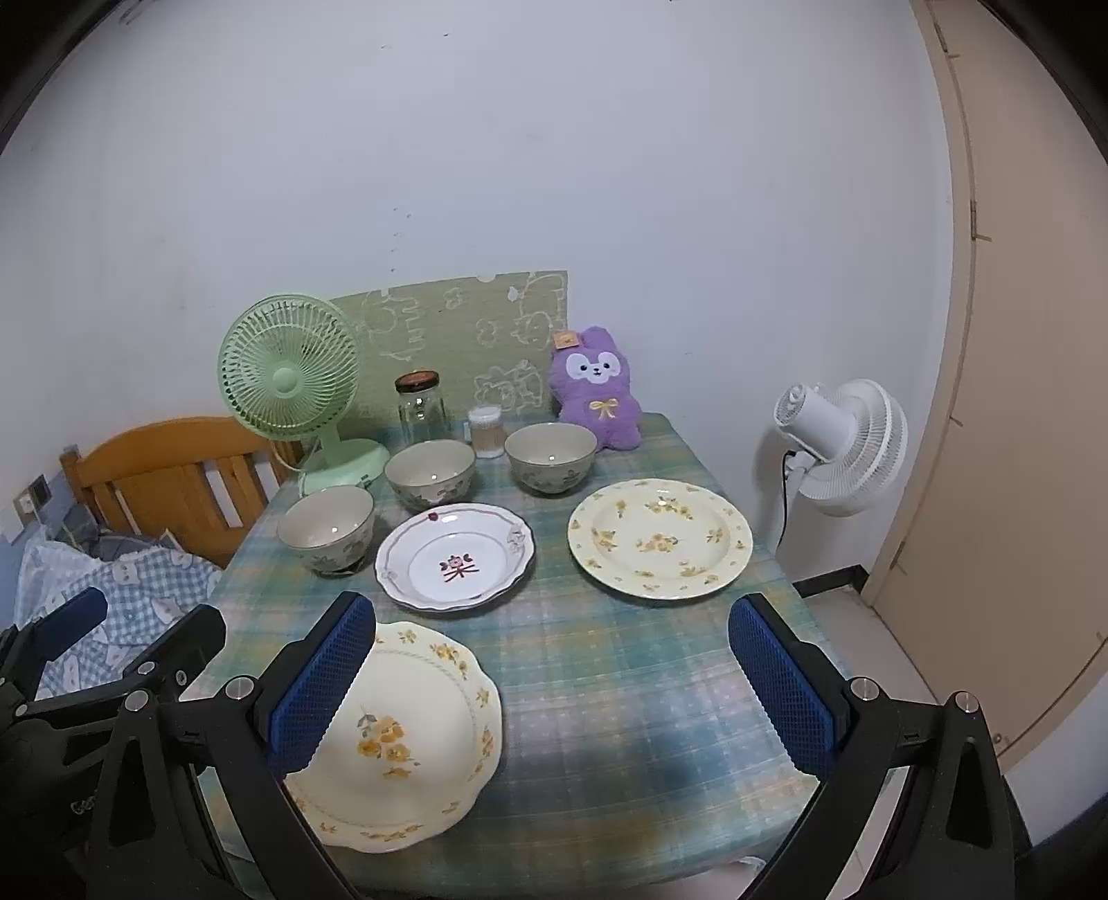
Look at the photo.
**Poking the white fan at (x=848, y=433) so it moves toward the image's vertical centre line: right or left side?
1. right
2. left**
1

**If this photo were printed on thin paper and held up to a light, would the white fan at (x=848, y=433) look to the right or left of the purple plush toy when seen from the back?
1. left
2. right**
1

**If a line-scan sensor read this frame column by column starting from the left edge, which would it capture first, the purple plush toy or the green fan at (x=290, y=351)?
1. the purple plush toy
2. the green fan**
2

